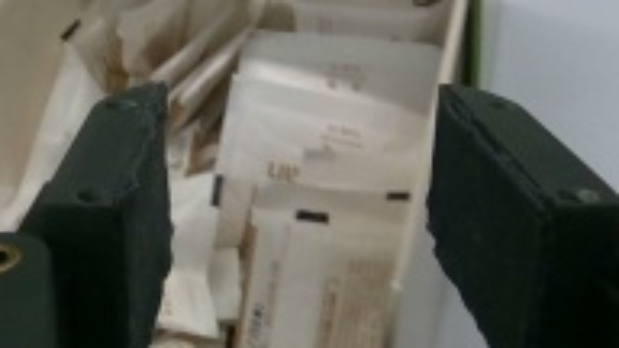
the surface at x=556, y=95 depth: 295 mm.
viewer distance to the surface at x=385, y=223: 187 mm.
camera proximity the surface at x=288, y=262 vs the surface at x=85, y=62: The surface at x=288, y=262.
